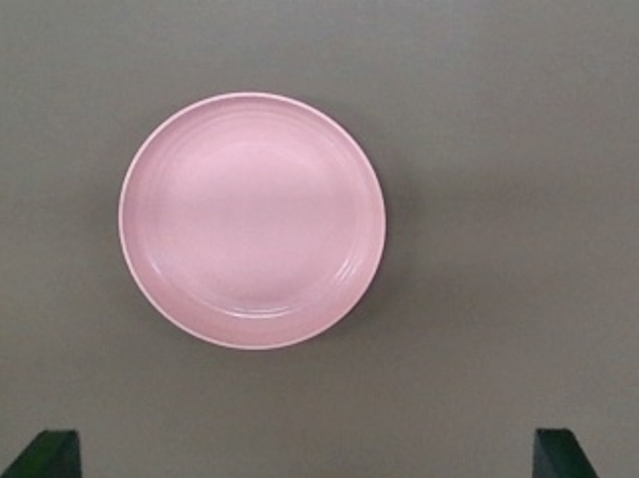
Distance of the pink plate at (250, 222) from the lens? -> Approx. 59.8 cm.
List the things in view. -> A pink plate, two dark gripper fingertips, a grey-brown surface
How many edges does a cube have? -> 12 edges
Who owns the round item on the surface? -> The photo can't tell me who owns it.
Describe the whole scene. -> A round pink plate with a glossy finish sits on a plain grey-brown surface, a little left of centre. It looks empty, and the surface around it is clear. The dark tips of a gripper show at the two bottom corners.
In the actual world, the spot at (313, 151) is how far from the pink plate at (250, 222)? -> Approx. 7.5 cm.
